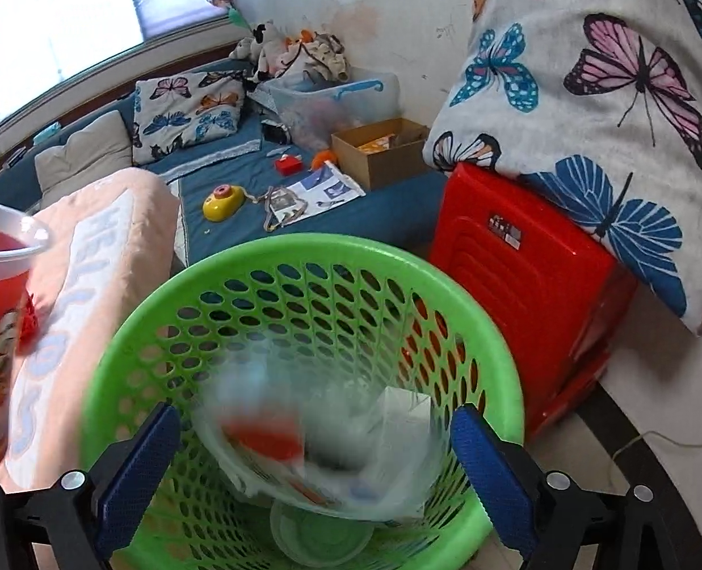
Please report the distance between the lens and the green basket @ column 131, row 340. Report lengths in cm.
21.4 cm, roughly.
Please report the distance between the lens and the spot at column 71, row 459. Report lengths in cm.
14.2 cm, roughly.
Please report the distance between the lens and the spot at column 303, row 339. Report lengths in cm.
33.2 cm, roughly.
Please report the distance between the lens and the spot at column 242, row 119. Report lengths in cm.
162.3 cm, roughly.
